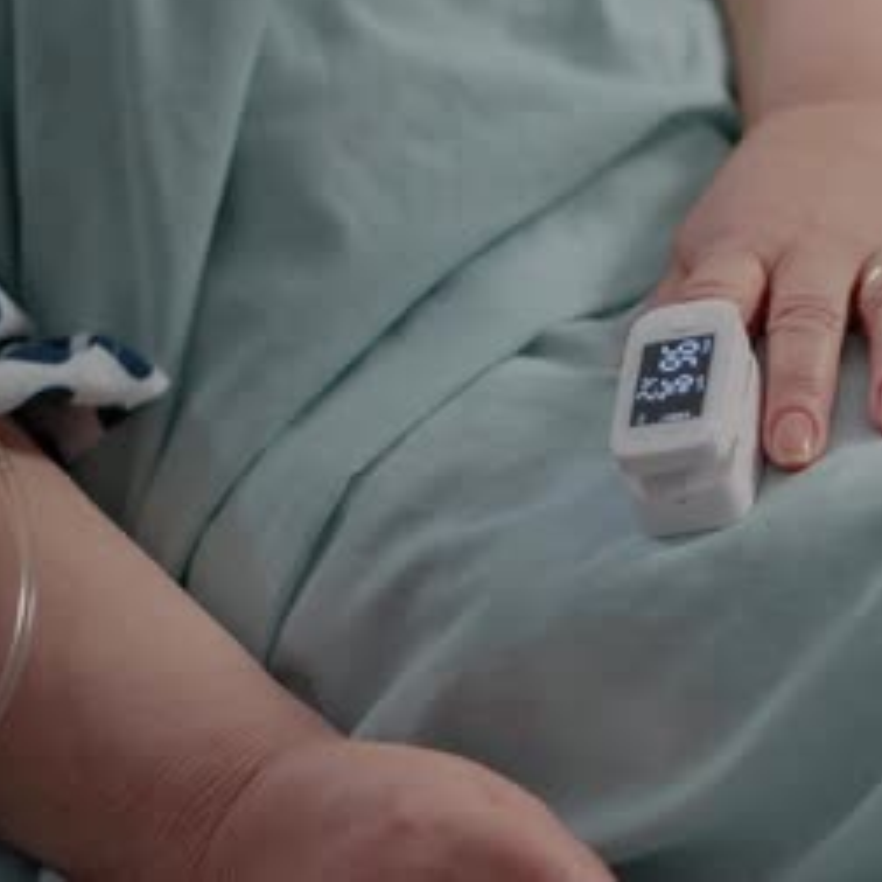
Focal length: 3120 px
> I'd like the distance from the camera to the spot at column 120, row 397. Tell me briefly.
Around 0.84 m.
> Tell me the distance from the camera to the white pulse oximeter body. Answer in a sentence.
It's 0.78 m away.
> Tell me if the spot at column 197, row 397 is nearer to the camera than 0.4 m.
No
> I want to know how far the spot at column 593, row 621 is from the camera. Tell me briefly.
Roughly 0.78 m.
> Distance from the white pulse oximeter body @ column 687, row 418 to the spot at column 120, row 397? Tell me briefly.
About 0.17 m apart.
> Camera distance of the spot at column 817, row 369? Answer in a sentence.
It's roughly 0.82 m from the lens.
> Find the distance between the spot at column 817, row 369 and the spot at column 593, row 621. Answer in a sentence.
My estimate is 0.09 m.
